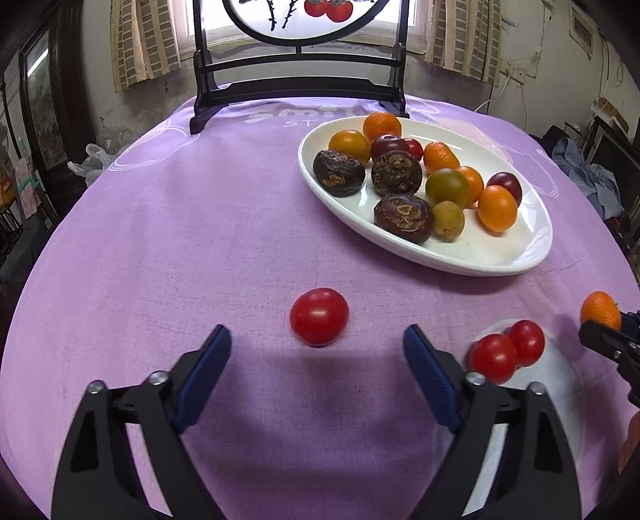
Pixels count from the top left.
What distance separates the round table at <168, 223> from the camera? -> 7.1 inches.
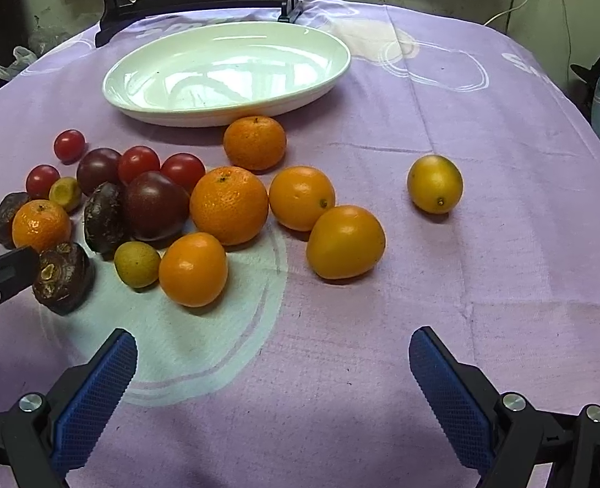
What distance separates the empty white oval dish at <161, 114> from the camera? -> 8.8 inches.
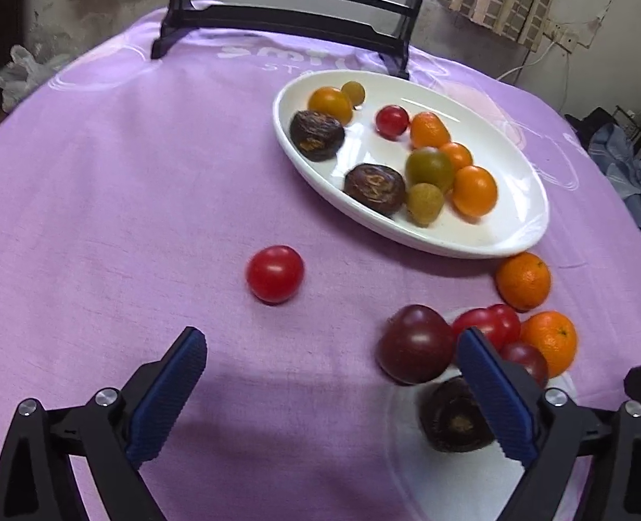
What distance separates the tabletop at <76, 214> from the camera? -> 6.5 inches.
